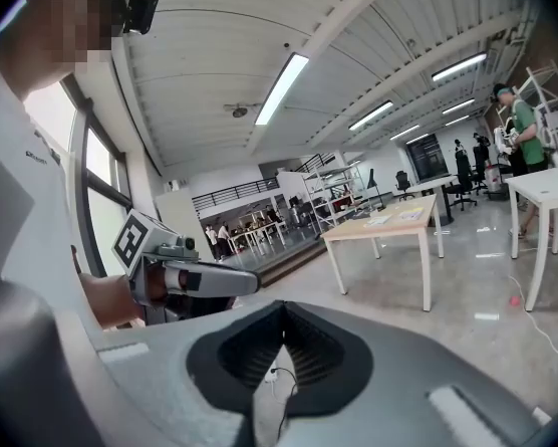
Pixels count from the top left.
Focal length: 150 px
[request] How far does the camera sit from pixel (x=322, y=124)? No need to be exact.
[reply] 333 cm
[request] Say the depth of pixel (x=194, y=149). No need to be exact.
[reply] 255 cm
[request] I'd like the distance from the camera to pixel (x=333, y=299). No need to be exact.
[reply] 157 cm
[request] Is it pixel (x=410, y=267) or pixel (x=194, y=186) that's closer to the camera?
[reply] pixel (x=410, y=267)
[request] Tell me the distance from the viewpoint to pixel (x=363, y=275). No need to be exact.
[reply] 176 cm
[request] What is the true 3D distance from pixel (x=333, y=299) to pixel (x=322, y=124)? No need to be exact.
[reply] 382 cm
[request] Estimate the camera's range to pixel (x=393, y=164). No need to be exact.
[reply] 520 cm
